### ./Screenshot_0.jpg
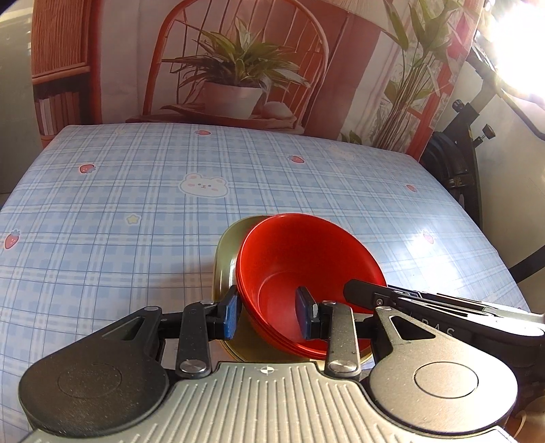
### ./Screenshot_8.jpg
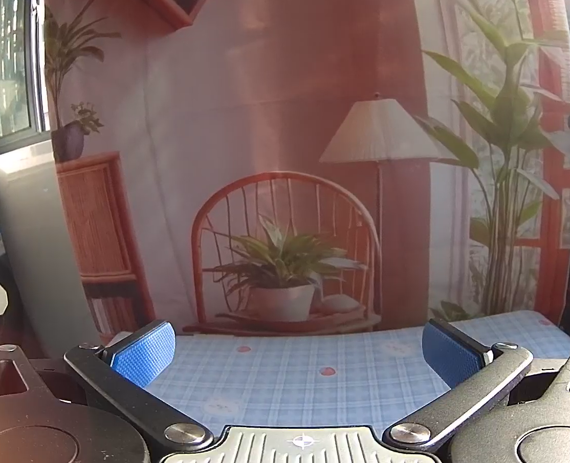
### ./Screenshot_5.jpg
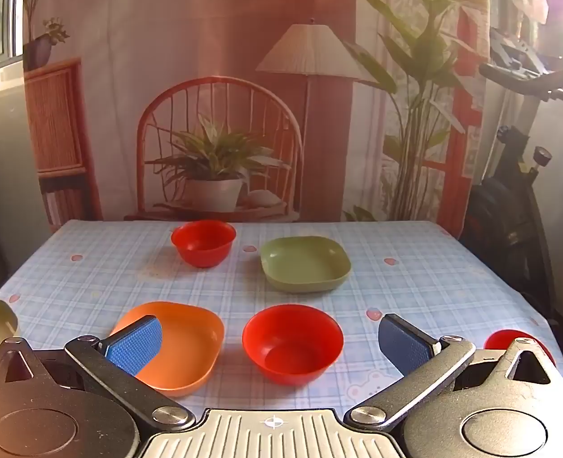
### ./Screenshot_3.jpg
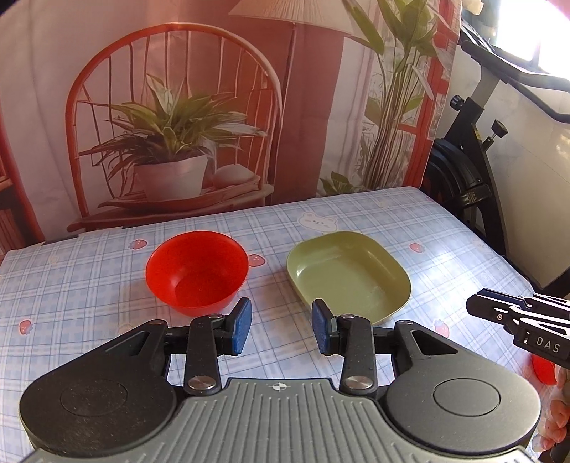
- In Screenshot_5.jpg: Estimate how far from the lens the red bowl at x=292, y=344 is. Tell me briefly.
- Estimated at 16.5 inches.
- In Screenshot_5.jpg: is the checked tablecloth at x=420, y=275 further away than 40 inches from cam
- Nope
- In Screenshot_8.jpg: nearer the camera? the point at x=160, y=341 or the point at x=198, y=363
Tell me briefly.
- The point at x=160, y=341, by the look of it.
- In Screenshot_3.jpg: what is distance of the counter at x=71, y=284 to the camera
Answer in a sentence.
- It's about 10.3 inches away.
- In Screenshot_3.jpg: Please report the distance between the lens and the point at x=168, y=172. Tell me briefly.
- Approximately 16.3 inches.
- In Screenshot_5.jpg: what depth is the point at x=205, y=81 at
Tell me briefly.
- 27.9 inches from the camera.
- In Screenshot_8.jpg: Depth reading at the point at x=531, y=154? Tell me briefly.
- Looks like 27.9 inches.
